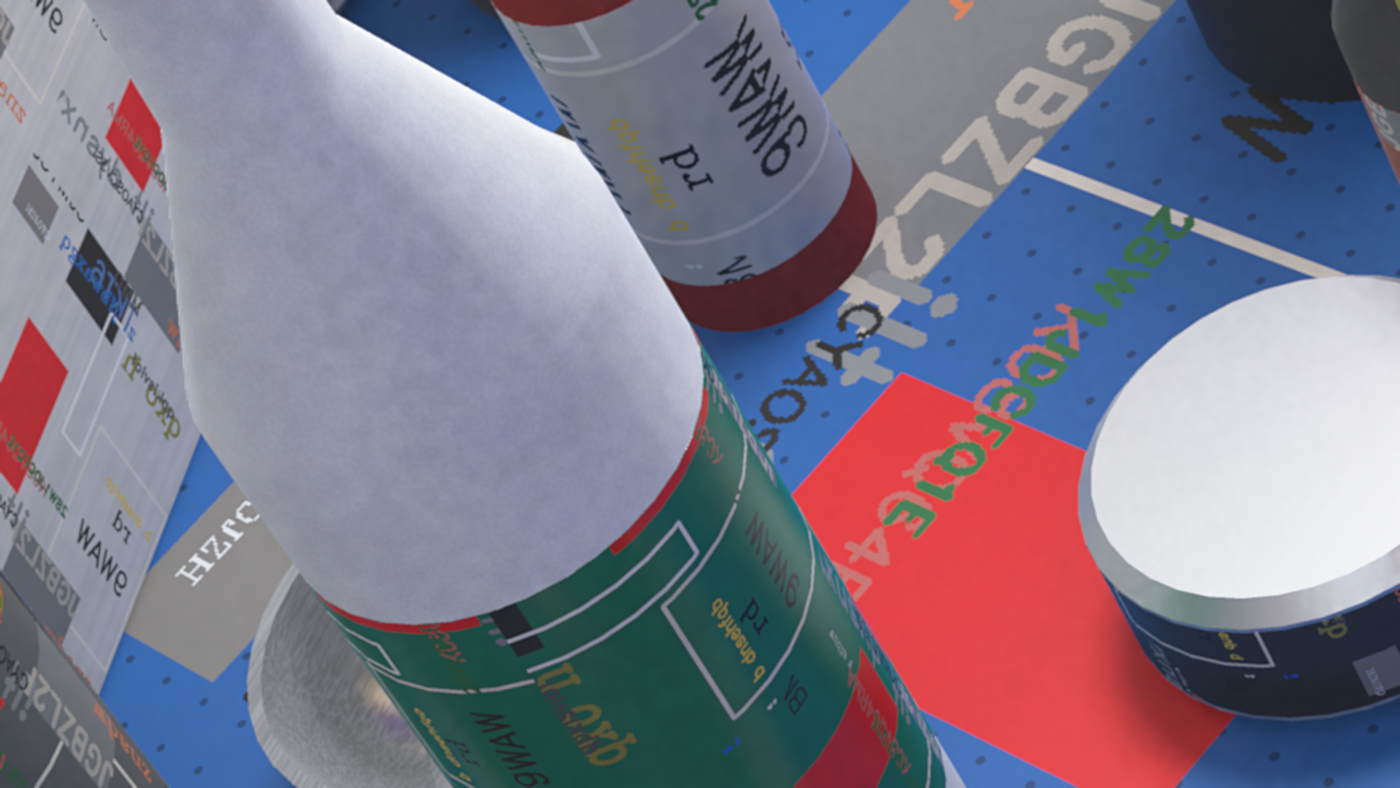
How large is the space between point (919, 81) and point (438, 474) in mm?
327

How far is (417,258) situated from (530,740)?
96 millimetres

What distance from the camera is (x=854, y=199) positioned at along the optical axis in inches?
40.40

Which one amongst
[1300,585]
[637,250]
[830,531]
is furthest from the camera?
[830,531]

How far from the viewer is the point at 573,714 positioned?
796mm

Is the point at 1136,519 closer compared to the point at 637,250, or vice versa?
the point at 637,250

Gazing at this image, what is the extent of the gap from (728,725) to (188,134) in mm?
143

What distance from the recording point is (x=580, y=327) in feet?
2.49

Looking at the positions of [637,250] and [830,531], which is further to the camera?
[830,531]

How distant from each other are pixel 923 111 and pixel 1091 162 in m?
0.05

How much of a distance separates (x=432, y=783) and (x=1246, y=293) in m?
0.19

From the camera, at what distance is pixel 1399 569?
868 mm

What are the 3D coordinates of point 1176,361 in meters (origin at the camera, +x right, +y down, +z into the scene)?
(0.090, -0.006, 0.921)

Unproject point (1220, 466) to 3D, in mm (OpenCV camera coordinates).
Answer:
(96, 13, 898)

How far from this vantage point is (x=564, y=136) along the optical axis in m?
1.10

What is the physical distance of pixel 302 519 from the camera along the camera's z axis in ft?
2.53

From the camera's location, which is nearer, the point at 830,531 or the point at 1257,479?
the point at 1257,479

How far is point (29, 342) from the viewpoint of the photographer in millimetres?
1023

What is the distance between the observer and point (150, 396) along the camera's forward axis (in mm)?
1062

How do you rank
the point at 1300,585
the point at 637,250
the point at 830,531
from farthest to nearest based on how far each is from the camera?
1. the point at 830,531
2. the point at 1300,585
3. the point at 637,250

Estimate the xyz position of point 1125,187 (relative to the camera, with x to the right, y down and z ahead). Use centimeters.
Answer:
(8.8, -4.3, 101.2)

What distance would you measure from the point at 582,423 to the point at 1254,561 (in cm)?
16.7

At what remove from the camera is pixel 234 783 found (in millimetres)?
1000
